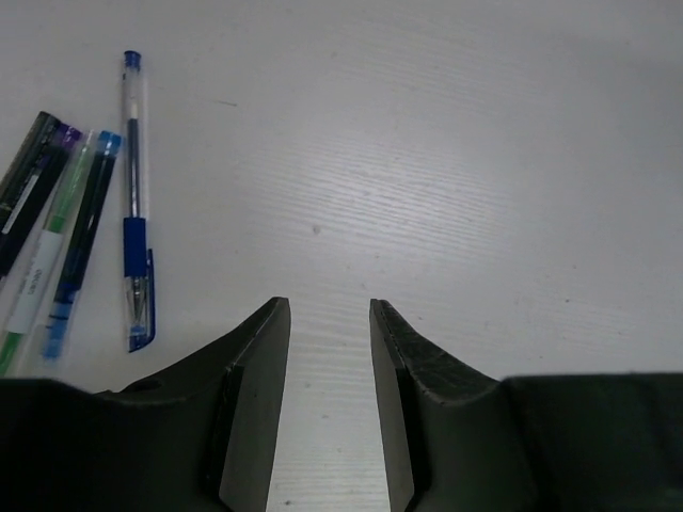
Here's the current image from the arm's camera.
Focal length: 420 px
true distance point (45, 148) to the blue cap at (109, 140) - 2.8 cm
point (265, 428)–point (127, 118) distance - 17.9 cm
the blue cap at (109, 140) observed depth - 20.5 cm
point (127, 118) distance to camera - 21.0 cm
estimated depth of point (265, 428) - 10.6 cm
